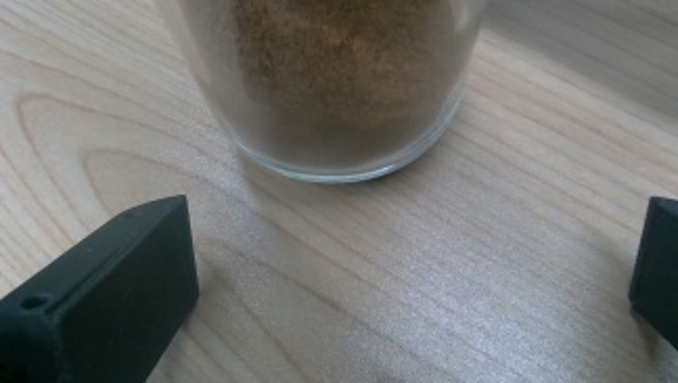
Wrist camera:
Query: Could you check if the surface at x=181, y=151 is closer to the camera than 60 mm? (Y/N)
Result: N.
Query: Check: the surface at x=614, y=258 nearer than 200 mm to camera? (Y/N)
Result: Y.
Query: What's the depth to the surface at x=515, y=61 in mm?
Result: 102 mm.
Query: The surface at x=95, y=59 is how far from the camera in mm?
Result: 111 mm.
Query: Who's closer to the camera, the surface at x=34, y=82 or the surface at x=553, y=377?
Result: The surface at x=553, y=377.
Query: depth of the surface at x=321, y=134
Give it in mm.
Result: 75 mm.
